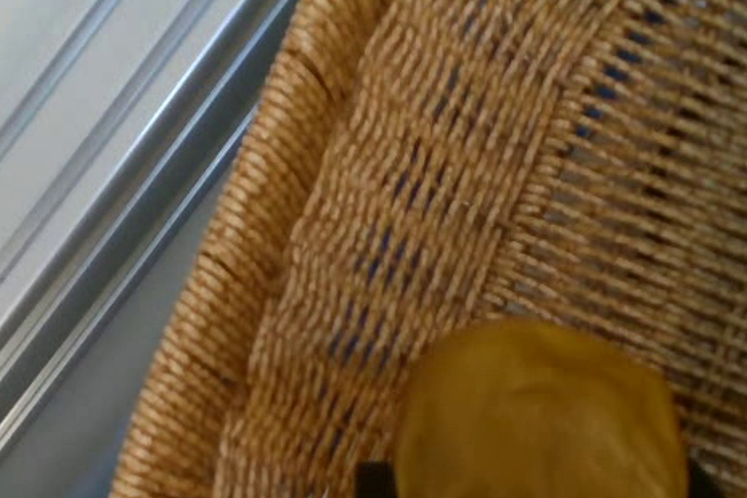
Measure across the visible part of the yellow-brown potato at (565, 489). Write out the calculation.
True size ≈ 4.7 cm
Edge pixels: (397, 489), (688, 489)
Size in the image = 688 - 397 = 291 px
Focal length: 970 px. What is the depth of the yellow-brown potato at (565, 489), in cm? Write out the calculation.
Depth = focal length · true size / size in the image = 970 · 4.7 / 291 = 15.7 cm
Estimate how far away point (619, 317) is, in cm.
23.9
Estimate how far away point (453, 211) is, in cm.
23.5
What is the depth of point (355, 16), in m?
0.214
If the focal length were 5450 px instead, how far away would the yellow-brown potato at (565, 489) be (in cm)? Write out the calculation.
Depth = focal length · true size / size in the image = 5450 · 4.7 / 291 = 88.0 cm
